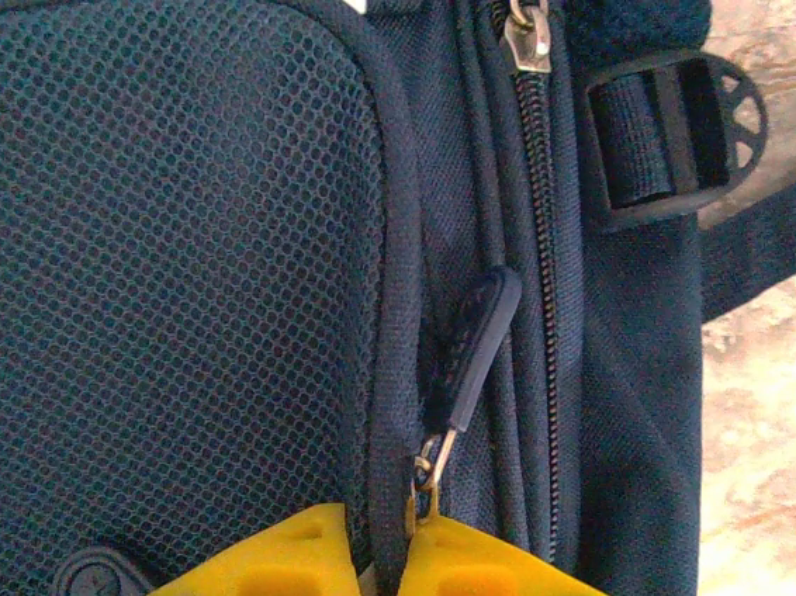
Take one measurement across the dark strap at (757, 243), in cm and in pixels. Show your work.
Physical size ≈ 2.5 cm
Edge pixels: (740, 213), (780, 281)
Size in the image = sqrt((780 - 740)^2 + (281 - 213)^2) = 79 px
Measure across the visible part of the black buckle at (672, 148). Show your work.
Physical size ≈ 3.2 cm
Edge pixels: (651, 56), (687, 212)
Size in the image = sqrt((687 - 651)^2 + (212 - 56)^2) = 160 px
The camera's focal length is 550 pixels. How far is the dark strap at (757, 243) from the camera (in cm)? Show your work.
Distance from the camera = focal length * physical size / size in the image = 550 * 2.5 / 79 = 17.4 cm
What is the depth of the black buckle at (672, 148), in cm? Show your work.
Distance from the camera = focal length * physical size / size in the image = 550 * 3.2 / 160 = 11.0 cm
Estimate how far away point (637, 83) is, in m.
0.110
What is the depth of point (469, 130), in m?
0.107
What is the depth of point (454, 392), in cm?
8.7
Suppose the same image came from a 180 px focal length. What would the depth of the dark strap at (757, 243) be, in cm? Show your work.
Distance from the camera = focal length * physical size / size in the image = 180 * 2.5 / 79 = 5.7 cm
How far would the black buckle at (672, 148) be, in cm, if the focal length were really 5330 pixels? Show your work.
Distance from the camera = focal length * physical size / size in the image = 5330 * 3.2 / 160 = 106.6 cm
